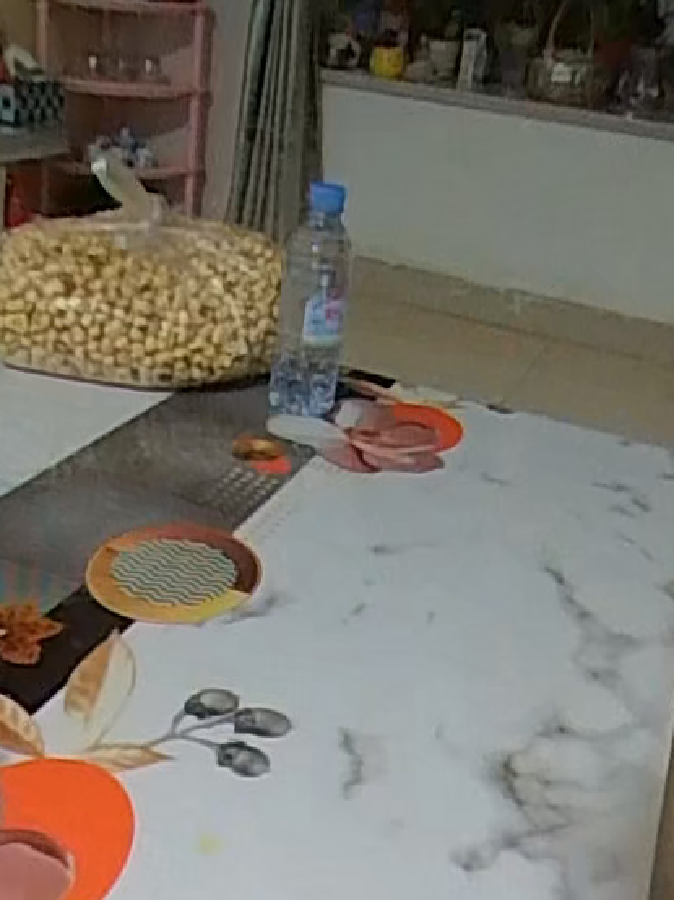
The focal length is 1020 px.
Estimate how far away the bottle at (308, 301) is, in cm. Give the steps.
Opposite edges: (327, 181), (298, 416)
Physical size: about 22.3 cm
Apparent size = sqrt((327 - 298)^2 + (416 - 181)^2) = 237 px
Distance = focal length * physical size / apparent size = 1020 * 22.3 / 237 = 96.0 cm
